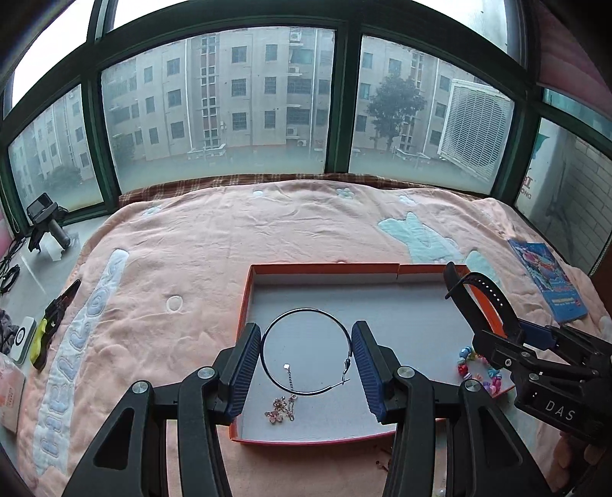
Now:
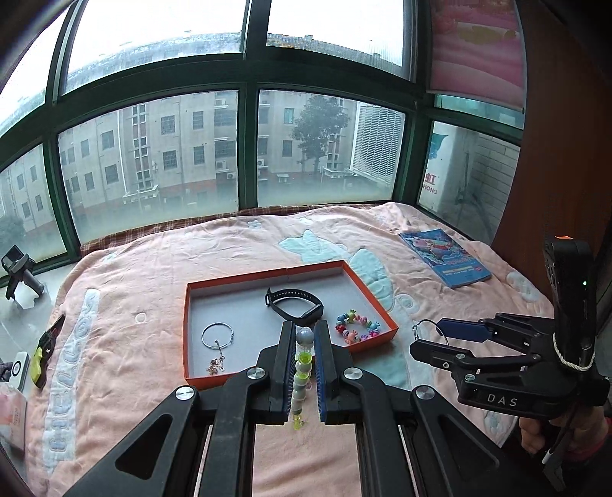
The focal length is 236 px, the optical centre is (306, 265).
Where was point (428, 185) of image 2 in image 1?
[523, 187]
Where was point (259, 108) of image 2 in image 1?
[361, 55]
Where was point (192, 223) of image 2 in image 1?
[264, 180]
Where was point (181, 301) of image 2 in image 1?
[238, 289]
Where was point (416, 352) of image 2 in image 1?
moved
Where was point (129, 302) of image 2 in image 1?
[163, 276]
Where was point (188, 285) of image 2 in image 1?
[252, 267]
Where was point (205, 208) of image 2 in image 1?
[282, 165]
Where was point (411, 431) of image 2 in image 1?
on the gripper
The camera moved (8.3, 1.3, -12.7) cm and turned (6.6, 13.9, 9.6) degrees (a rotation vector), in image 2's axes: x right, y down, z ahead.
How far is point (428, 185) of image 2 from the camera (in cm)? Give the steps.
Match in image 1: (523, 187)
Lens distortion: too large to triangulate
Depth ≈ 102.0 cm
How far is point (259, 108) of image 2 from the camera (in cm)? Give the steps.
Match in image 1: (361, 55)
Lens distortion: too large to triangulate
Depth ≈ 53.1 cm
